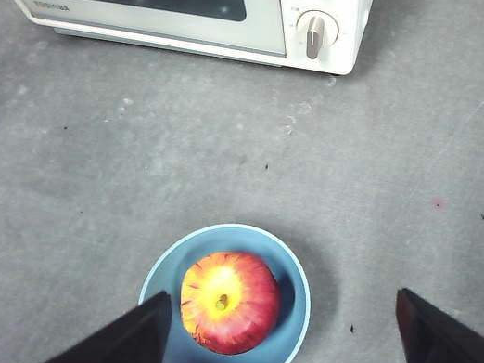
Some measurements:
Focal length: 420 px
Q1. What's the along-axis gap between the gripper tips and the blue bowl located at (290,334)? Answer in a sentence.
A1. Looking down the gripper's axis, the fingertips are behind the blue bowl located at (290,334) by 144 mm.

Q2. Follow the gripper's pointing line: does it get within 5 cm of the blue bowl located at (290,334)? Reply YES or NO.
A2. NO

